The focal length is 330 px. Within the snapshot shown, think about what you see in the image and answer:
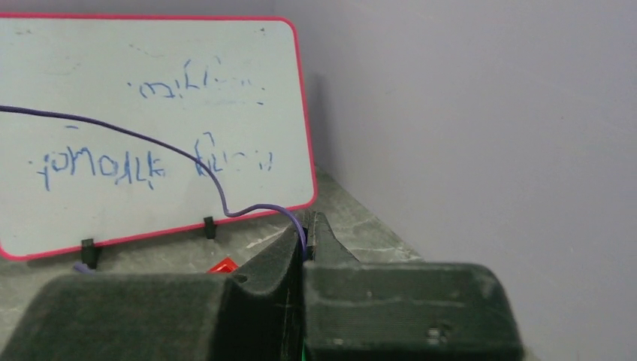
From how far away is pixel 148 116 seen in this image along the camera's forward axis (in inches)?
17.52

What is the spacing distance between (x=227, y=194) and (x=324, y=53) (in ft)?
0.973

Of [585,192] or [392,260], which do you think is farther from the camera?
[392,260]

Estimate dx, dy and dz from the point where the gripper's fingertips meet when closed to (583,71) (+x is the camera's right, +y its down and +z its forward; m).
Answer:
(0.255, -0.122, 0.161)

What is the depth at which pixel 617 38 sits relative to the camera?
0.940ft

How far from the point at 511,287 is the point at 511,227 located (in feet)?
0.290

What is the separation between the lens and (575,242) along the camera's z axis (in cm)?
36.1

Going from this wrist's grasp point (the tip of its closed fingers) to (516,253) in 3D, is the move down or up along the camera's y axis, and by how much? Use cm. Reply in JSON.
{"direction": "down", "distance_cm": 7.7}

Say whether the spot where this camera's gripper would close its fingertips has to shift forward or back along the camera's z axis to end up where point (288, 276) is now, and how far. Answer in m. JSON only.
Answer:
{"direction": "back", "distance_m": 0.073}

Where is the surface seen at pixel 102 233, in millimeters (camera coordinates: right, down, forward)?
(-296, 73, 431)

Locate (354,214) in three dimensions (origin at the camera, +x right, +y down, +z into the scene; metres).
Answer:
(0.054, 0.064, 0.583)

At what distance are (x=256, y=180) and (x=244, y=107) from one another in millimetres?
110

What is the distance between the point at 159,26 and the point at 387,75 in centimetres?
32.9

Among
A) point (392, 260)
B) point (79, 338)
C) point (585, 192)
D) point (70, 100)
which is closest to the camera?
point (79, 338)

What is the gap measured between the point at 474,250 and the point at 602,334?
15.9 centimetres

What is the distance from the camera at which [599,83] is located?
0.304 meters

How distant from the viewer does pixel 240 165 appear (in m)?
0.490

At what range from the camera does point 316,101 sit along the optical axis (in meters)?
0.629

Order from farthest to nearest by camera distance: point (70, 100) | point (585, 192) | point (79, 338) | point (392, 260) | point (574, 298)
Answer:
1. point (392, 260)
2. point (70, 100)
3. point (574, 298)
4. point (585, 192)
5. point (79, 338)

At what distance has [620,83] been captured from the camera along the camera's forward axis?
0.962 ft

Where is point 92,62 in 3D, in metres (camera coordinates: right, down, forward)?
(-0.302, -0.152, 0.420)

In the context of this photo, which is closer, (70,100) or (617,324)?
(617,324)

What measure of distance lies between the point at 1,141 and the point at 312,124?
0.459 m

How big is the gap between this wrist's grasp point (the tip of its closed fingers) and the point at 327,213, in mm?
427

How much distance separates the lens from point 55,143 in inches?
16.12

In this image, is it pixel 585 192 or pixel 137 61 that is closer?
pixel 585 192

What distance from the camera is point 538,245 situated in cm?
39.2
